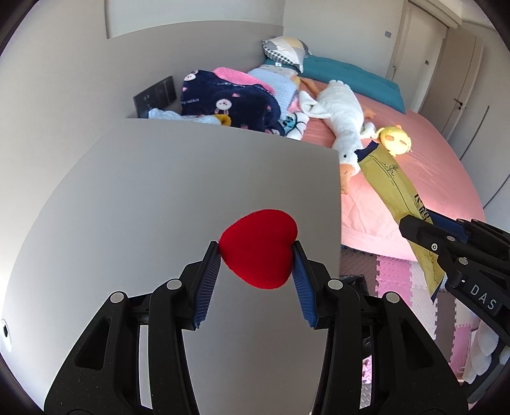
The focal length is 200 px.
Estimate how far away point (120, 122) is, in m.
0.361
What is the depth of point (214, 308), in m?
0.161
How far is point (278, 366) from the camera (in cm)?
13.0
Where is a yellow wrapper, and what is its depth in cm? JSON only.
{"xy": [381, 170], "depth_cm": 12.4}
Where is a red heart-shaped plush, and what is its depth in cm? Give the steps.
Position in the image: (255, 248)
Edge pixels: (251, 285), (262, 210)
Size in the image = √((262 - 251)² + (285 - 210)²) = 76 px
True size ≈ 4.3 cm
Distance = focal length · true size / size in the image = 200 · 4.3 / 76 = 11.3 cm
